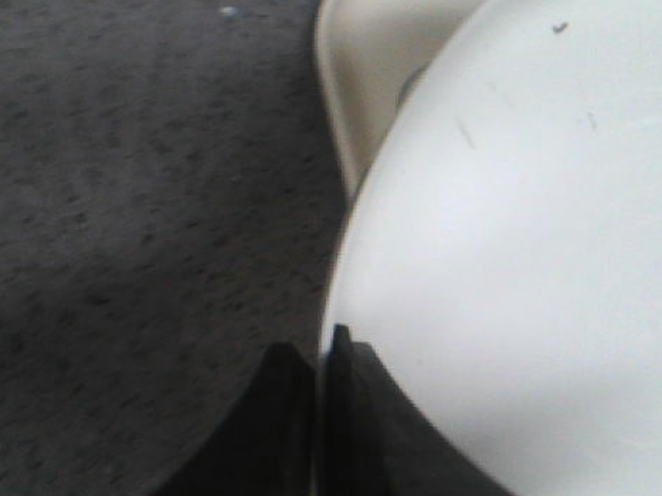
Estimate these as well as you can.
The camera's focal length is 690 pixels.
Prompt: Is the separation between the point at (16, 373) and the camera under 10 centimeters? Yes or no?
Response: no

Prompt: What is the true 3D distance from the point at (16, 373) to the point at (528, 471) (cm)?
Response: 13.9 centimeters

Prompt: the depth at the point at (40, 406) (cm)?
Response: 19.7 centimeters

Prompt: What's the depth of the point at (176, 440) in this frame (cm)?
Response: 20.7 centimeters

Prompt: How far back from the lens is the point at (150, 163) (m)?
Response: 0.217 meters

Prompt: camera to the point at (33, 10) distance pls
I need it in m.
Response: 0.214 meters

